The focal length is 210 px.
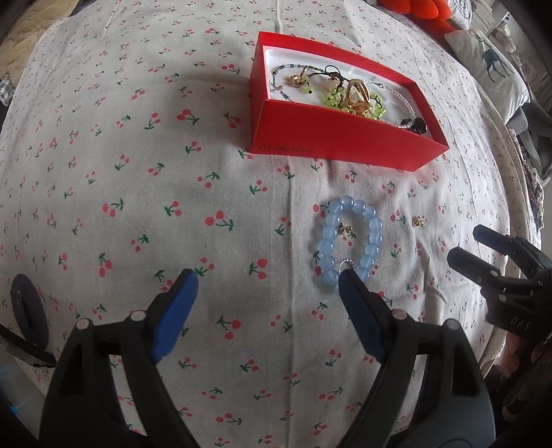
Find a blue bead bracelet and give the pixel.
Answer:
(327, 251)

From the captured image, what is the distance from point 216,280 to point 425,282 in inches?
7.22

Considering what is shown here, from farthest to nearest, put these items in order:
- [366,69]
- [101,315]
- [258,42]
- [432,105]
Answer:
1. [432,105]
2. [366,69]
3. [258,42]
4. [101,315]

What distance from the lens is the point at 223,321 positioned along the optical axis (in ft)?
0.39

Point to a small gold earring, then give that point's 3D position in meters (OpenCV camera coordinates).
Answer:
(418,221), at (0.150, 0.004, 0.171)

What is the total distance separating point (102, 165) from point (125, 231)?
0.197 feet

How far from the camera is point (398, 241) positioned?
16.1 cm

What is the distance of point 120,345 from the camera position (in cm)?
4.9

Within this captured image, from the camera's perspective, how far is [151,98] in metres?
0.14

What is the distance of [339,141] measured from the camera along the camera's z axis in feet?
0.46

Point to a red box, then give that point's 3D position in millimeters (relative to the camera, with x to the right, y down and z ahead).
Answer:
(331, 137), at (45, -56, 136)

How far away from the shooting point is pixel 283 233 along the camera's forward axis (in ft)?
0.47

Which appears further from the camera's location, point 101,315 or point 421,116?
point 421,116

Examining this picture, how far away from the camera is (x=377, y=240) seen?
156mm

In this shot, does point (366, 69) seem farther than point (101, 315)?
Yes

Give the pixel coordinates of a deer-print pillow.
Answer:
[490, 65]

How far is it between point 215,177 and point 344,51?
0.529 feet

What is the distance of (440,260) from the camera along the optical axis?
162 millimetres

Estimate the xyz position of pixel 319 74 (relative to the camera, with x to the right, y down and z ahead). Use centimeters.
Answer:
(4.5, -12.0, 14.6)

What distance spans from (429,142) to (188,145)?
0.19 m

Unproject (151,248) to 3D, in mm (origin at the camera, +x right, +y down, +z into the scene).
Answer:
(-75, 21, 124)
